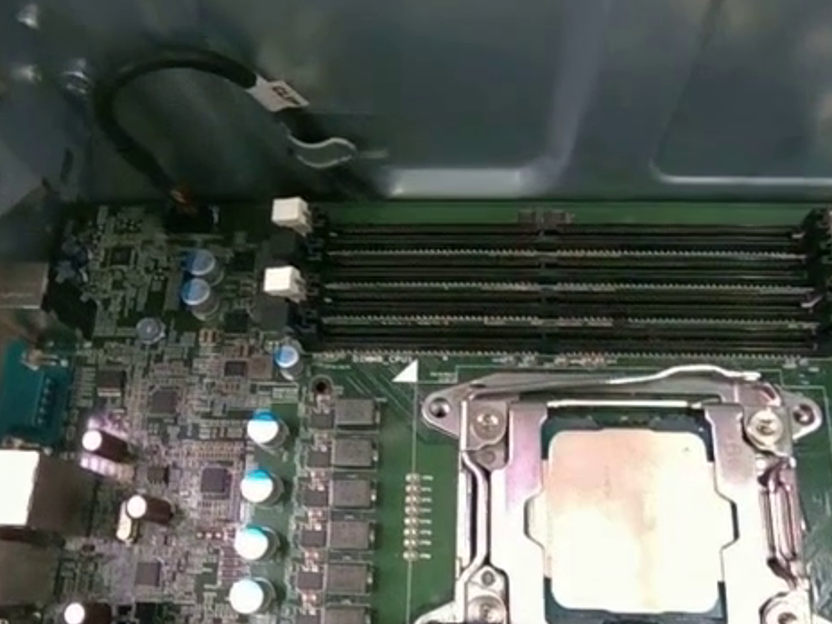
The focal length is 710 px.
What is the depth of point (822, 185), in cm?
19.5
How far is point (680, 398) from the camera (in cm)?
18.4
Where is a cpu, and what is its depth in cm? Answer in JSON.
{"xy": [639, 529], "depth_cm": 16.9}
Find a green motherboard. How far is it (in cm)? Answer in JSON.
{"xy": [377, 533], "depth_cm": 18.0}
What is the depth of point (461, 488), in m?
0.18
